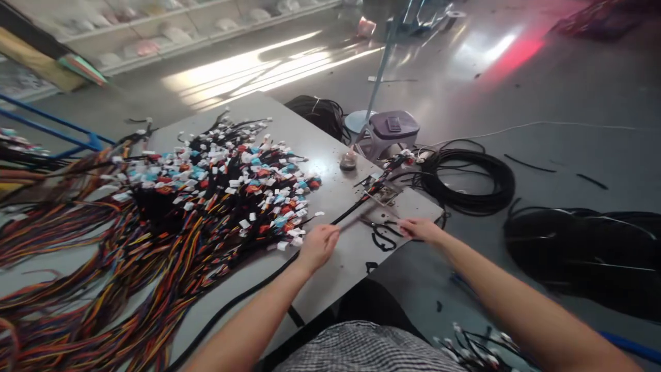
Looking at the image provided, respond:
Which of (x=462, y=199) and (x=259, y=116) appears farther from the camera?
(x=462, y=199)

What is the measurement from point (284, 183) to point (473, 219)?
1546mm

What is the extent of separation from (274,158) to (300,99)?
4.814 ft

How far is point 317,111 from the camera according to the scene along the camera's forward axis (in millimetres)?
1550

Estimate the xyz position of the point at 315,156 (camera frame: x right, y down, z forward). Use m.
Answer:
(-0.033, -0.177, 0.699)

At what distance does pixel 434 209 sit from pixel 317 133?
0.619 meters

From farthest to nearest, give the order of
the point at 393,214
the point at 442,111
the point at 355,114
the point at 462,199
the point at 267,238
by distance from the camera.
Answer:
the point at 442,111, the point at 355,114, the point at 462,199, the point at 393,214, the point at 267,238

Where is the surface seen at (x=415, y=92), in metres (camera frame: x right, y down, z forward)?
(1.120, -1.522, 1.973)

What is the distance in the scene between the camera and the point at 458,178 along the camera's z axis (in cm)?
140.6

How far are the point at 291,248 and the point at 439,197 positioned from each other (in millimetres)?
1360

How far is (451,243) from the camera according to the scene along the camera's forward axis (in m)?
0.347

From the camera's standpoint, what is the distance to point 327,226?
1.361ft

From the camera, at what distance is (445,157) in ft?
4.693

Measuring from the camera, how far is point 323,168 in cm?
66.5

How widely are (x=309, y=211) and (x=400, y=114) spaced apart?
3.472 ft

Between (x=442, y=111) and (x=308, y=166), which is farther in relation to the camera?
(x=442, y=111)

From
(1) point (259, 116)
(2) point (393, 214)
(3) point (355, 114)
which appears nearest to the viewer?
(2) point (393, 214)

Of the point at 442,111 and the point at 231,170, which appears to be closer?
the point at 231,170

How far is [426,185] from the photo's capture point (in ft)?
4.583

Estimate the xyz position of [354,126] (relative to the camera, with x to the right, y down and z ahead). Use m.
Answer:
(0.307, -0.776, 1.578)

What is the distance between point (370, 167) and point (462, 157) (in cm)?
134.3

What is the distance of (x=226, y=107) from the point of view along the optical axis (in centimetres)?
83.3

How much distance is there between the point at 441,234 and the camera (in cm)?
36.8
